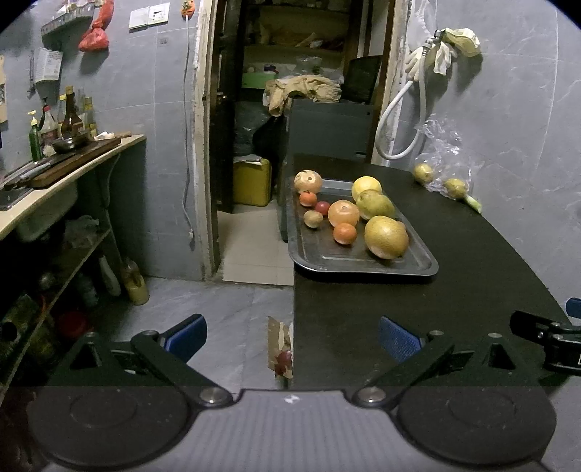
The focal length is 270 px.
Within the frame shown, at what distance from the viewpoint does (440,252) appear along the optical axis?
39.1 cm

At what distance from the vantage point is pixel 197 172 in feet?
3.353

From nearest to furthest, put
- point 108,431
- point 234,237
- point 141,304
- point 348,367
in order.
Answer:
1. point 108,431
2. point 348,367
3. point 141,304
4. point 234,237

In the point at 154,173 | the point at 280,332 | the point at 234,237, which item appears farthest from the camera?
the point at 234,237

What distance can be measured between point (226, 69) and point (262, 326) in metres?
1.530

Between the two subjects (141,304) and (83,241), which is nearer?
(83,241)

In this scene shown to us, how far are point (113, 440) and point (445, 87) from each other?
1.035 metres

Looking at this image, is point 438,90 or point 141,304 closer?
point 438,90

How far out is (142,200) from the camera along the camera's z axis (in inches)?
41.89

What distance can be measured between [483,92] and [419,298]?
0.643 m

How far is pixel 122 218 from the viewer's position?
43.35 inches

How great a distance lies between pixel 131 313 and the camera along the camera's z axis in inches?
43.35

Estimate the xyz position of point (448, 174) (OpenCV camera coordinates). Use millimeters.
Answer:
(413, -207, 612)

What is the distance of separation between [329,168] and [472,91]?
50.5 centimetres

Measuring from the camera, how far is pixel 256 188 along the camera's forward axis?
1937 mm

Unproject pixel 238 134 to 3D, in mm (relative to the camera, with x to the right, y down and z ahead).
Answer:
(-386, -829, 1743)

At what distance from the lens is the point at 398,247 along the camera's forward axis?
0.326 metres

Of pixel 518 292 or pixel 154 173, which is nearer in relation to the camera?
pixel 518 292

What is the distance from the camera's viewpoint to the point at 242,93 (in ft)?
6.036

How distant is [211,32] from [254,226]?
4.111 feet

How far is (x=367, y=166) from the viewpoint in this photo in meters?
0.726

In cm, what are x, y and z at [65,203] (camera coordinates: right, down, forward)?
(-74.4, -15.9, 63.6)

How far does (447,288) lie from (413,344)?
26.7cm
